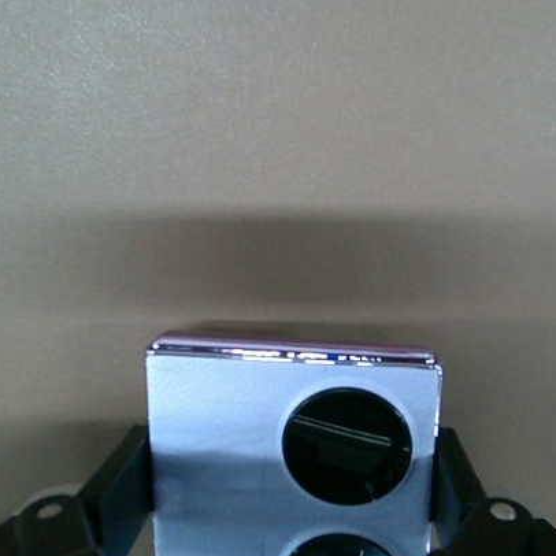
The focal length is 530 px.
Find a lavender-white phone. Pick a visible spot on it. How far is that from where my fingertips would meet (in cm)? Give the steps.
Where the fingertips would meet: pixel (292, 446), depth: about 16.4 cm
Lavender-white phone: pixel (296, 460), depth: about 13.2 cm
Forward = object depth - fingertip depth = 13.2 - 16.4 = -3.2 cm
Right of the fingertips: about 0.3 cm
Down from the fingertips: about -0.8 cm
Total distance = sqrt(forward^2 + right^2 + down^2) = sqrt((-3.2)^2 + 0.3^2 + (-0.8)^2) = 3.3 cm
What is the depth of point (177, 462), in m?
0.135
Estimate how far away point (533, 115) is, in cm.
17.2
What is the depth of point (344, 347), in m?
0.137
